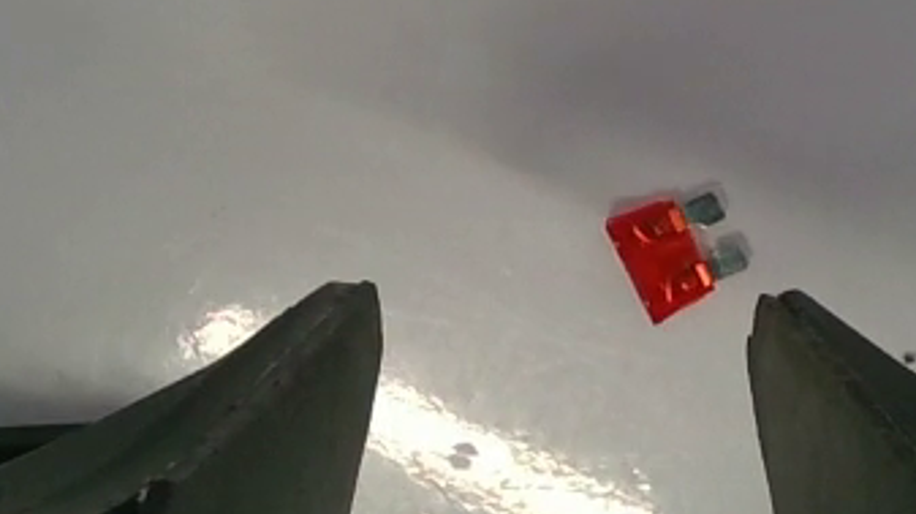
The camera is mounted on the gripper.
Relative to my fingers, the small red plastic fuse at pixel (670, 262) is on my right.
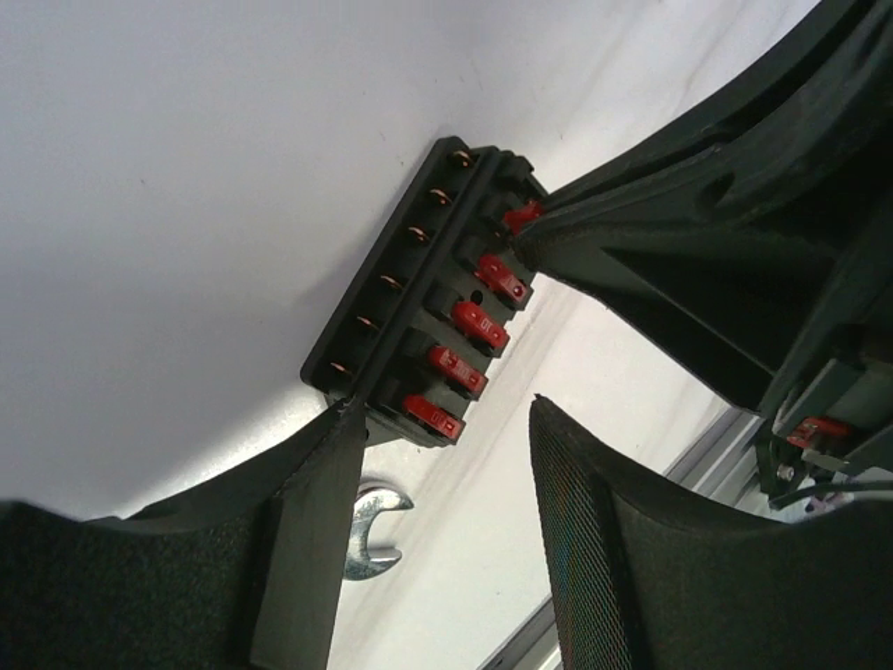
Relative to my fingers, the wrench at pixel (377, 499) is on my left.
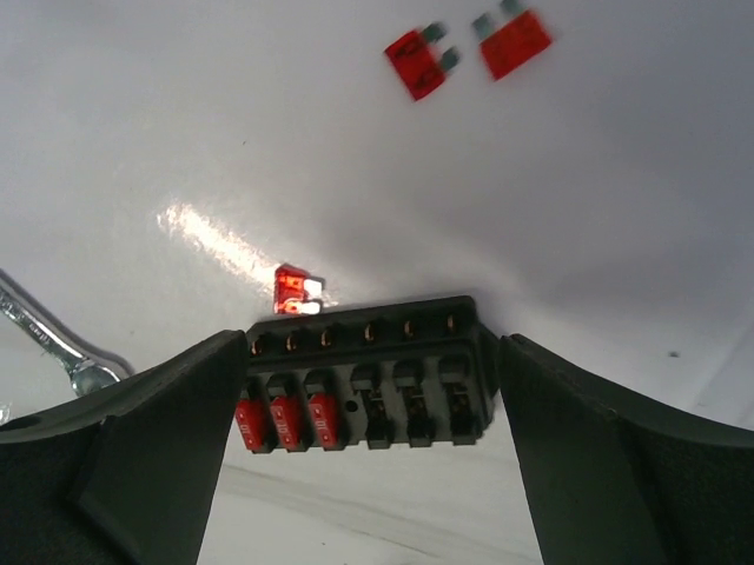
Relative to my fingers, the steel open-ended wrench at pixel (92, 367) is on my left.
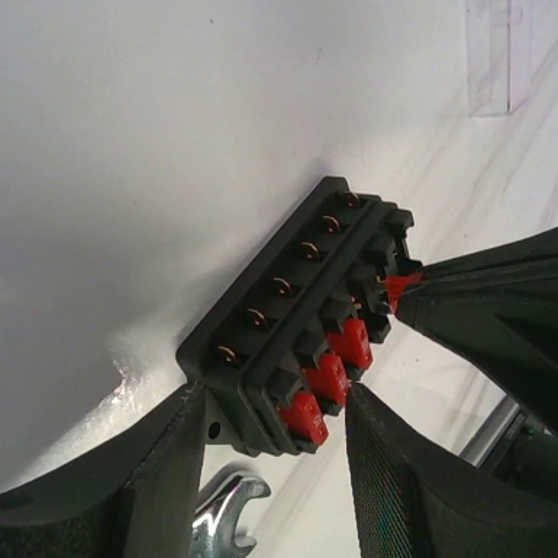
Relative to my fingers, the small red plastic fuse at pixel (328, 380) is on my right.
